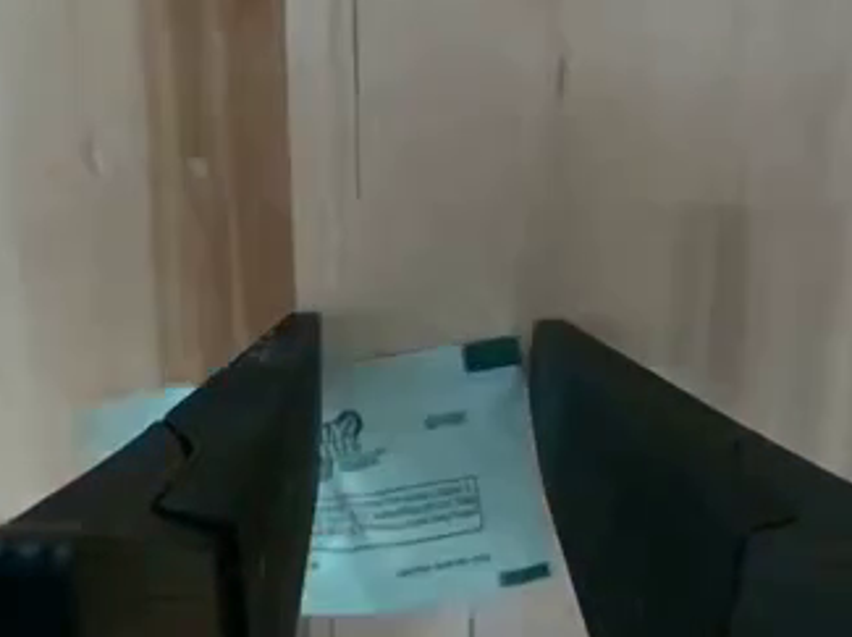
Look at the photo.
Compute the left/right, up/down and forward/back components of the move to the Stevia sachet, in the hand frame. I'd say 3 mm to the left, 26 mm down and 4 mm forward.
